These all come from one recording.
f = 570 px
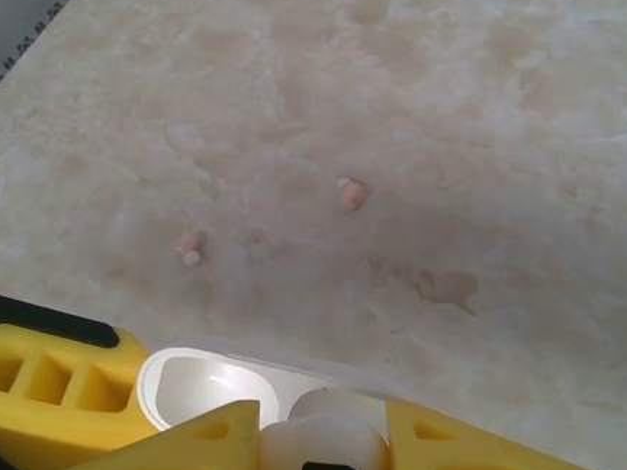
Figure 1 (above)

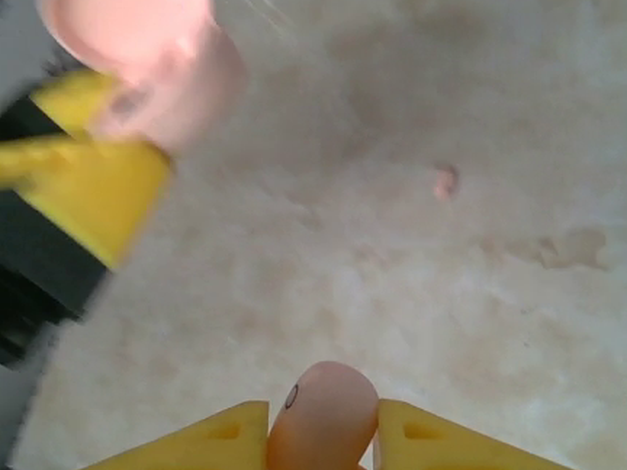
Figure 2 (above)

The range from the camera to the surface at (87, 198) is 17 cm.
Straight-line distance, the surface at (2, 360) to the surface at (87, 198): 9 cm.
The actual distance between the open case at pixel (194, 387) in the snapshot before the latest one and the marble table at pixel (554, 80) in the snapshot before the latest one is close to 41 cm.
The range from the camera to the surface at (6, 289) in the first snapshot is 47 cm.
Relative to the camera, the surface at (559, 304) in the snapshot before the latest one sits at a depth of 36 cm.
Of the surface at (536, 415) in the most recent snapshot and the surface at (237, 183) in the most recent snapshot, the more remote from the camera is the surface at (237, 183) in the most recent snapshot.
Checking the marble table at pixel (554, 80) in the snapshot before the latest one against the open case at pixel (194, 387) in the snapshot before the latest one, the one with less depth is the open case.
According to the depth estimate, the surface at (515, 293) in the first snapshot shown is 37 cm from the camera.
